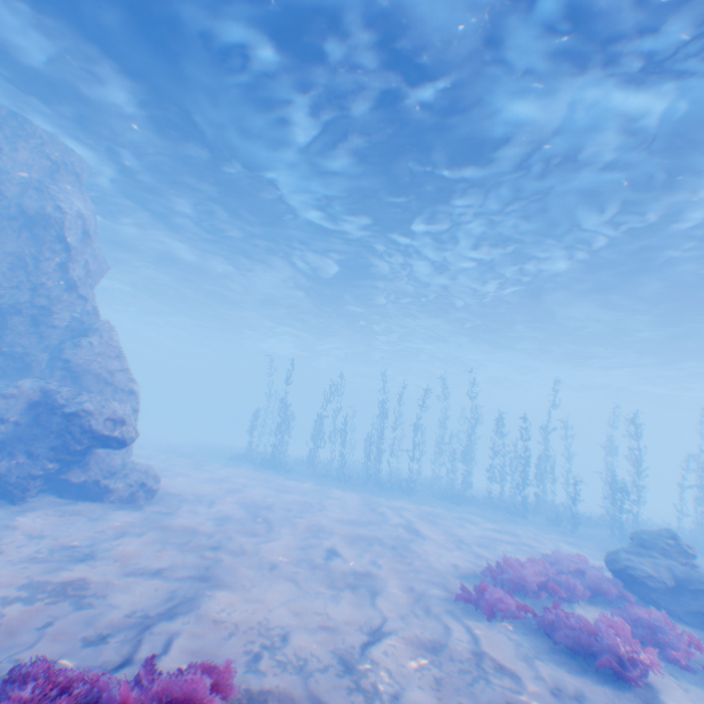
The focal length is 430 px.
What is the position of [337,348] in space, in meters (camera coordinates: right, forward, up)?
(-1.69, 52.05, 0.45)

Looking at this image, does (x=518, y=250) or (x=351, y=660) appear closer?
(x=351, y=660)

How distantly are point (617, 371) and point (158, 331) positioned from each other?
56402mm

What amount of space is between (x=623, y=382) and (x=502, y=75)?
43611 mm

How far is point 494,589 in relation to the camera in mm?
9188

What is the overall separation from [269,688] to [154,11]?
1441 cm

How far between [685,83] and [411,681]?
553 inches

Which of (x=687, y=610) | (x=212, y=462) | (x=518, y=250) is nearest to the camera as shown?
(x=687, y=610)

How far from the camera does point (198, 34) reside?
11.2 m

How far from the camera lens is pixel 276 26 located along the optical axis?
10605 millimetres

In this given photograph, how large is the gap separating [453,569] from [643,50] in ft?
44.4

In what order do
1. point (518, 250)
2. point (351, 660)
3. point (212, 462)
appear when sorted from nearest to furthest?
1. point (351, 660)
2. point (518, 250)
3. point (212, 462)

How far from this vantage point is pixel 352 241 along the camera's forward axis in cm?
2207

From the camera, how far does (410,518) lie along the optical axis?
1819 cm

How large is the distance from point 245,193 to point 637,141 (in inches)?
579

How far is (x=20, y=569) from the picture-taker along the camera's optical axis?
7489mm

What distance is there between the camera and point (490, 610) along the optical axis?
861 centimetres

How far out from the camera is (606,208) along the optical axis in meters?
15.8

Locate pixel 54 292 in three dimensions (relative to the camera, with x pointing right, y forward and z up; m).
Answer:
(-10.66, 15.41, 2.15)

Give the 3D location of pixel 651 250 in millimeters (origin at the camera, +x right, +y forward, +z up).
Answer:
(12914, 18291, 4375)

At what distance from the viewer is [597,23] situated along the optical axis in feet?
30.4

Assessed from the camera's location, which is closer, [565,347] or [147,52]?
[147,52]
